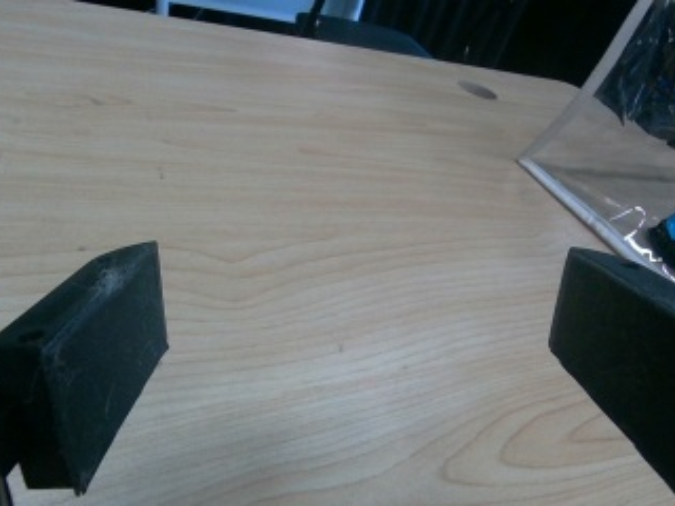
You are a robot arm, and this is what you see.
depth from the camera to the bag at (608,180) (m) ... 0.436
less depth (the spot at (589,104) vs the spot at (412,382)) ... spot at (412,382)
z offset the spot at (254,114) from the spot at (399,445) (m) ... 0.169
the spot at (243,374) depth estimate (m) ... 0.174
